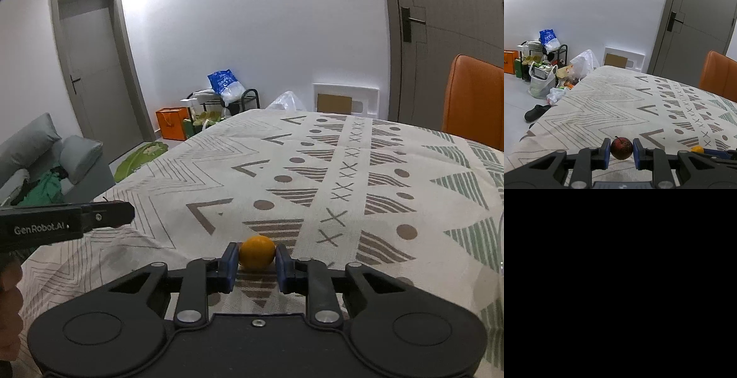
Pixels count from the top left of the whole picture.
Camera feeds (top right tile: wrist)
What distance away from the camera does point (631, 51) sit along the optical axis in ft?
5.308

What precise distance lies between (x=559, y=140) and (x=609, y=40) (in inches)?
61.37

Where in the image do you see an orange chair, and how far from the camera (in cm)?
(727, 78), 70.4 cm

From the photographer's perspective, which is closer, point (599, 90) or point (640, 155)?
point (640, 155)

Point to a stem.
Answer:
(618, 138)

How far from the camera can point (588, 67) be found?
1.524 meters

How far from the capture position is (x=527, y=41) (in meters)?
1.505

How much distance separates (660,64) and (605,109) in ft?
4.928

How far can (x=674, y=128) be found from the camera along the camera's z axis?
25.0cm

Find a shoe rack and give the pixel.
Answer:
(544, 61)

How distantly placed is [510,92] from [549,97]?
2.112 ft

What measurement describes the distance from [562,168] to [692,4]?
178.7 centimetres

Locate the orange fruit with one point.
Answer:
(697, 149)

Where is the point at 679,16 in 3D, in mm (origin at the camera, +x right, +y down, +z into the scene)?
(628, -859, 1362)

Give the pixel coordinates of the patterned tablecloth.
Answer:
(616, 105)

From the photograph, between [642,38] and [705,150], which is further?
[642,38]

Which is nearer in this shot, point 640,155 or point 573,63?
point 640,155

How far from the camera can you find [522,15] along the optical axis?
1504 mm

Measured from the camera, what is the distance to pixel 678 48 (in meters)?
1.524

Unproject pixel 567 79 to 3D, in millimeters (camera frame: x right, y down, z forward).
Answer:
(-594, -174, 1604)

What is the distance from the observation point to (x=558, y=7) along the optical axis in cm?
145.5

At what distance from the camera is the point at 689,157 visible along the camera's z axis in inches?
3.30
